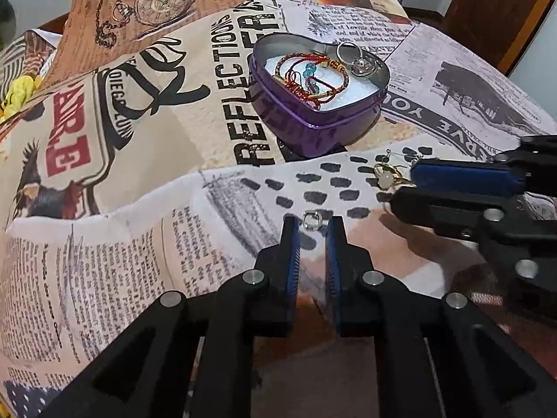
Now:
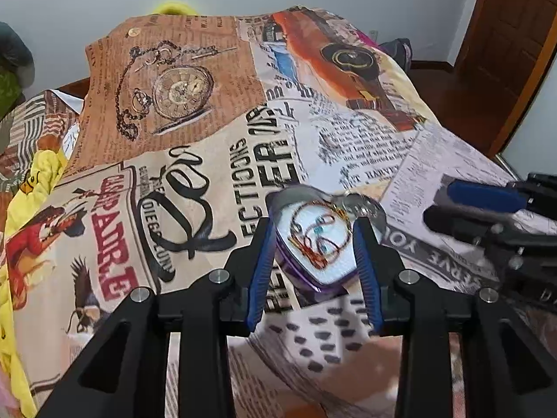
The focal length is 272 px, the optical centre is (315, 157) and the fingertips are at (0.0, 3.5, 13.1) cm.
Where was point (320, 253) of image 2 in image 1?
[312, 92]
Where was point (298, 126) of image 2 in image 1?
[286, 7]
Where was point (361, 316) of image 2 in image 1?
[365, 175]
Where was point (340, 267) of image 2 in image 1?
[338, 103]
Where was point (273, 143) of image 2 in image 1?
[259, 16]
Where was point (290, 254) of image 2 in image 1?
[273, 94]
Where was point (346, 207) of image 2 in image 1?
[342, 58]
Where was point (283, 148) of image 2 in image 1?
[270, 20]
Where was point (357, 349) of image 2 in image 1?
[363, 216]
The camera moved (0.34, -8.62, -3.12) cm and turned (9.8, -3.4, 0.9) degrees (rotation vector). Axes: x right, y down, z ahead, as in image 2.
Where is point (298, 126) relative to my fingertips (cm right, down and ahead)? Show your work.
Same point in image 1: (286, 7)
Lens distortion: too large to triangulate
Estimated depth ≈ 34.2 cm
Right of the camera = (x - centre x) * depth / focal length = (298 - 315) * 34.2 / 272 = -2.1 cm
Down from the camera = (y - centre y) * depth / focal length = (126 - 157) * 34.2 / 272 = -3.9 cm
From the fingertips = (right, down, depth) - fingertips = (-2.1, -3.9, 34.2) - (0.0, 3.5, 13.1) = (-2.1, -7.4, 21.1) cm
Between the fingers? no
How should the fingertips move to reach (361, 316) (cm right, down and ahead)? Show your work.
Same point in image 1: (365, 175)
Lens distortion: too large to triangulate
Estimated depth ≈ 18.1 cm
Right of the camera ≈ 3.5 cm
Down from the camera ≈ 12.2 cm
From the fingertips = (right, down, depth) - fingertips = (3.5, 12.2, 18.1) - (0.0, 3.5, 13.1) = (3.5, 8.7, 5.0) cm
Between the fingers? no
